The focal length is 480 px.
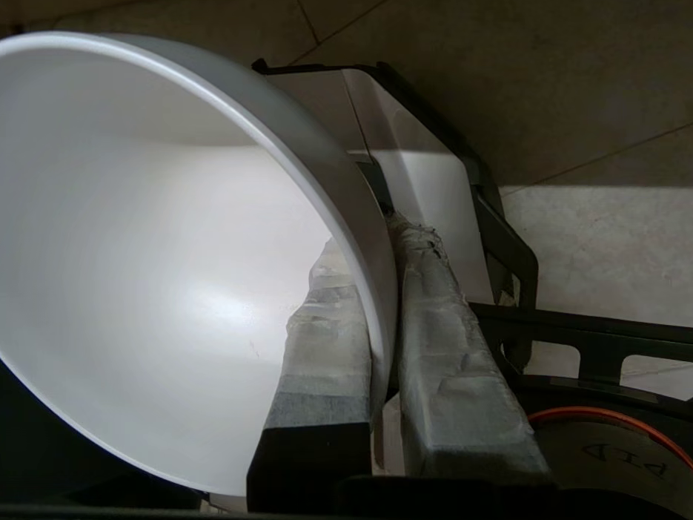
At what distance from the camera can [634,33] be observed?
1.935ft

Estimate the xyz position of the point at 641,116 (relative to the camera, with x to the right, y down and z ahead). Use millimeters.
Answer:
(382, -186, 615)

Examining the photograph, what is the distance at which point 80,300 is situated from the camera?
0.191 m

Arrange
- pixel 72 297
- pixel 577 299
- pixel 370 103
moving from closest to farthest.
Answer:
1. pixel 72 297
2. pixel 370 103
3. pixel 577 299

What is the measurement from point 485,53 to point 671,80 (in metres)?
0.233

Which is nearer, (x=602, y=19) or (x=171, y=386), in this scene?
(x=171, y=386)

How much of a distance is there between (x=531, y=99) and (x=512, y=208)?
157 mm

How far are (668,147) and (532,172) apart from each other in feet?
0.547

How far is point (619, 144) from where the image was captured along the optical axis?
2.084ft

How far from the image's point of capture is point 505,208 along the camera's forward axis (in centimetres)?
72.0

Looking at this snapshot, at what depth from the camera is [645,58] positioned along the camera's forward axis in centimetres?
59.5

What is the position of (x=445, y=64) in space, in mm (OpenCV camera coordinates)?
(144, -282, 687)

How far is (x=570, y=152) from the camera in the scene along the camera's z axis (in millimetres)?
662

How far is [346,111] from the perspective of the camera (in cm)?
50.9

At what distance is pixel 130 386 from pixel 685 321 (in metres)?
0.740

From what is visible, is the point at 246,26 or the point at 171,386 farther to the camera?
the point at 246,26

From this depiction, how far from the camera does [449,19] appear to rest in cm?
66.4

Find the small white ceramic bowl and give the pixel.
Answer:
[122, 269]
